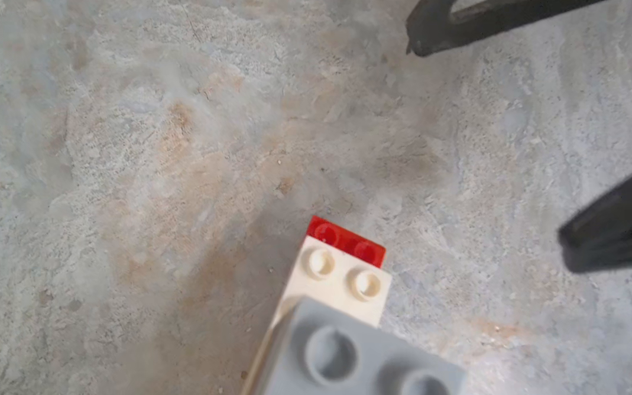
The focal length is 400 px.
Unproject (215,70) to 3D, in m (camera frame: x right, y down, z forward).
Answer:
(-0.052, -0.059, 0.206)

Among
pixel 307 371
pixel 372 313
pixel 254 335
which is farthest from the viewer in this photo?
pixel 254 335

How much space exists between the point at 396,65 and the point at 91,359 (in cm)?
20.2

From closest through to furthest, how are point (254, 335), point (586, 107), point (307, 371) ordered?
point (307, 371) < point (254, 335) < point (586, 107)

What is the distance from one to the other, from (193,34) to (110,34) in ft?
0.134

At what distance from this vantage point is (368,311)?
0.123 meters

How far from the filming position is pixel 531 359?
0.187m

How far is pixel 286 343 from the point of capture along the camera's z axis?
0.200 feet

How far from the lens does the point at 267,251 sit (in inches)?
7.01

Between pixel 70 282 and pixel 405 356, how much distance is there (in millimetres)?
150

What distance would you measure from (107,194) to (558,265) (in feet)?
0.716

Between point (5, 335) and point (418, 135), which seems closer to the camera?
point (5, 335)

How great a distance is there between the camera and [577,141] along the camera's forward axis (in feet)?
0.778

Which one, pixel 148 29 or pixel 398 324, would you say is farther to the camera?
pixel 148 29

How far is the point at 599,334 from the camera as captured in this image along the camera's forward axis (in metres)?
0.199

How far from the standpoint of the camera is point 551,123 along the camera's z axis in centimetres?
23.8

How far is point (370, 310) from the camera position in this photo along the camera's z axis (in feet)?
0.405

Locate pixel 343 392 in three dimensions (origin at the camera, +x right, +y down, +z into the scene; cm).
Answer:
(0.4, 2.9, 6.0)

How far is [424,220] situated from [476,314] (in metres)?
0.047

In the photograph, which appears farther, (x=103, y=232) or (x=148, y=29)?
(x=148, y=29)

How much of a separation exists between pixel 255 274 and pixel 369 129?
3.62 inches

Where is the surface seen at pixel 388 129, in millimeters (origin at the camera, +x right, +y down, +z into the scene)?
(35, -30, 215)

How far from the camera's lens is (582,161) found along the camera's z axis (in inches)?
9.18
